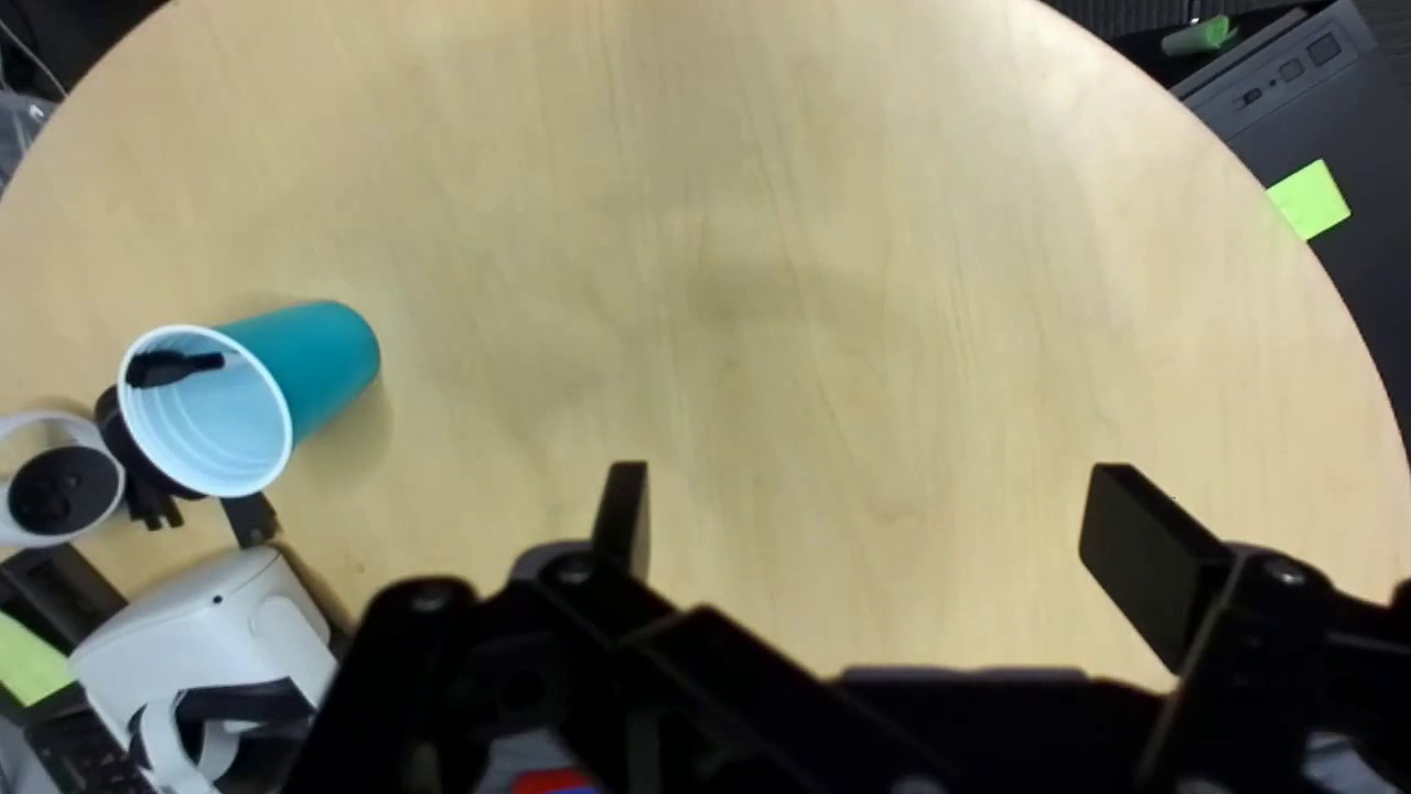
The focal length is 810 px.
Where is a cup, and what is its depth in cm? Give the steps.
Position in the image: (217, 426)
Endpoints: (240, 321), (266, 486)
Apparent size = √((266 - 240)² + (486 - 321)²) = 167 px
True size ≈ 8.9 cm
Depth = focal length · true size / apparent size = 810 · 8.9 / 167 = 43.2 cm
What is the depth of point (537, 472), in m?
0.538
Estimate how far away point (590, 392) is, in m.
0.512
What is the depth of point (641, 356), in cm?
49.9
